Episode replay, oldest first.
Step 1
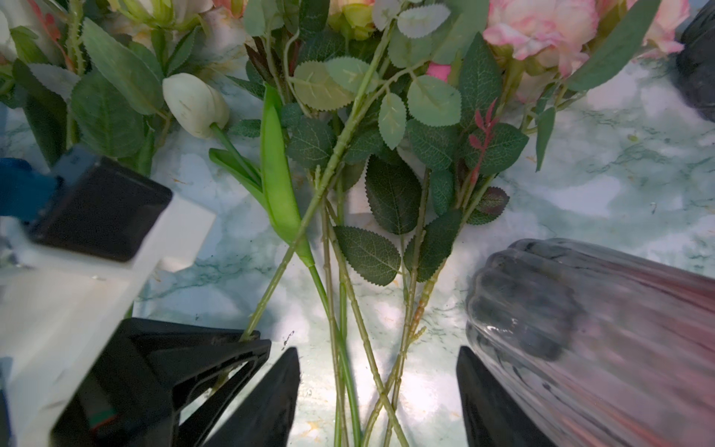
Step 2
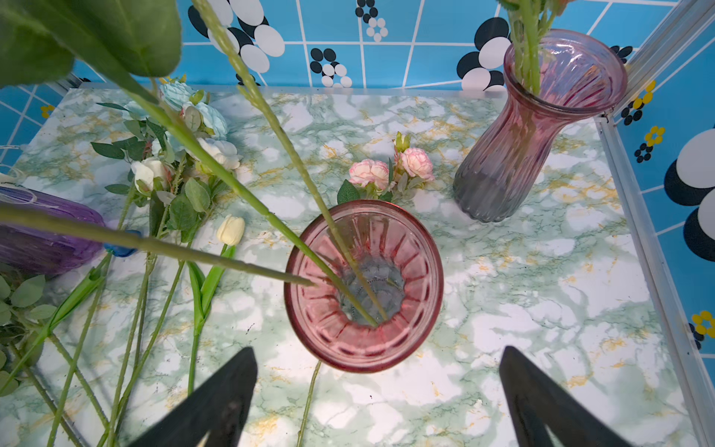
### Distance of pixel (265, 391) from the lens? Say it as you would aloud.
Thirty-one centimetres

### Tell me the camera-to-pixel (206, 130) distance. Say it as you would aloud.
Forty-four centimetres

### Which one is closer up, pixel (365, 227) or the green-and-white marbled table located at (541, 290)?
Pixel (365, 227)

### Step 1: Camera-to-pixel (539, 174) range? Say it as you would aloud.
Twenty centimetres

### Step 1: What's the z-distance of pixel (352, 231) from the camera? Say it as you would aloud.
Eighteen centimetres

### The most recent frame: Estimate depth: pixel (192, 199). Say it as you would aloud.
Thirty-nine centimetres

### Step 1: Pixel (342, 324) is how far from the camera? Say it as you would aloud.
Nineteen centimetres

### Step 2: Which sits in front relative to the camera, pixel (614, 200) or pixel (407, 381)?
Pixel (407, 381)

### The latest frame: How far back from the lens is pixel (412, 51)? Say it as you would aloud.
Forty-eight centimetres

